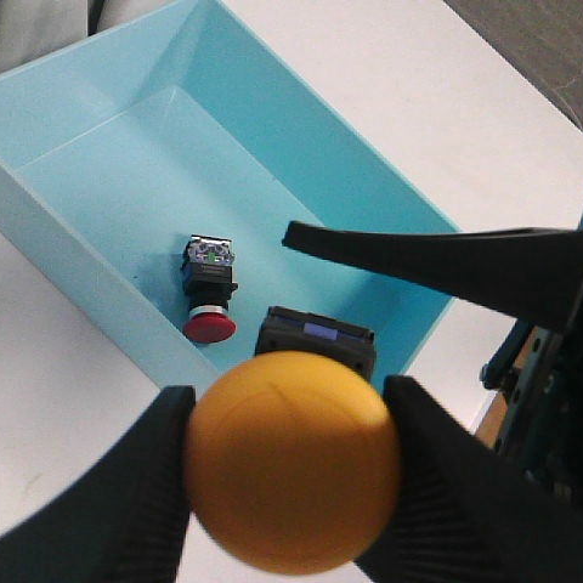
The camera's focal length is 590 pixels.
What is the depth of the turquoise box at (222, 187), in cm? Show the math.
True size ≈ 24.6 cm
Opposite edges: (94, 321), (313, 93)
Size in pixels = √((313 - 94)² + (321 - 93)²) = 316 px
Depth = focal length × true size / size in pixels = 590 × 24.6 / 316 = 45.9 cm
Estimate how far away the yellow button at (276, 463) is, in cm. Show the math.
True size ≈ 3.6 cm
Opposite edges: (185, 463), (398, 463)
Size in pixels = 398 - 185 = 213 px
Depth = focal length × true size / size in pixels = 590 × 3.6 / 213 = 10.0 cm
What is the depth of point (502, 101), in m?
0.795
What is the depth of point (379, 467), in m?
0.098
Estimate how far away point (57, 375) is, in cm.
40.7
